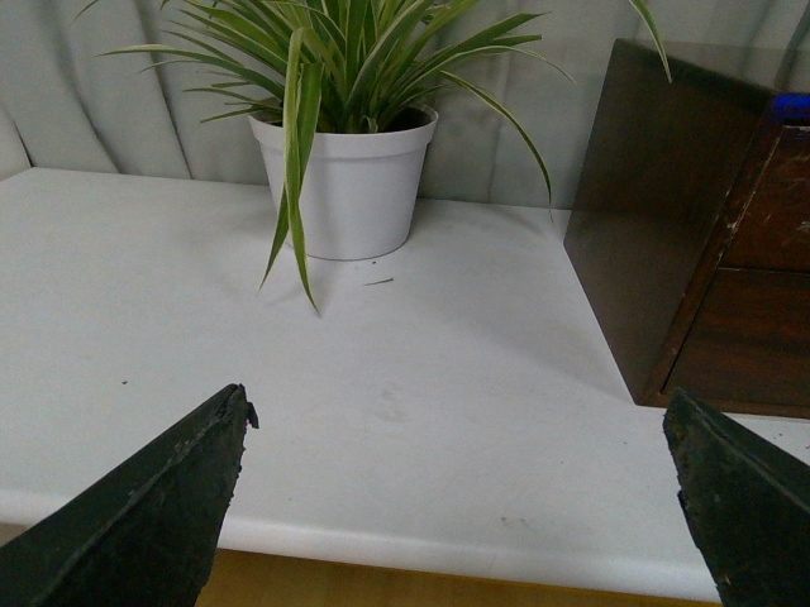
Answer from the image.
What's the fingertip-to-target distance if the target is the drawer located at (747, 347)?
1) 65 centimeters
2) 30 centimeters
2
By how much, and which way, is the potted plant off to the side of the gripper?
1) 8 centimeters to the left
2) 8 centimeters to the right
1
What forward advance puts the fingertips level with the potted plant?
1) 40 centimeters
2) 87 centimeters
1
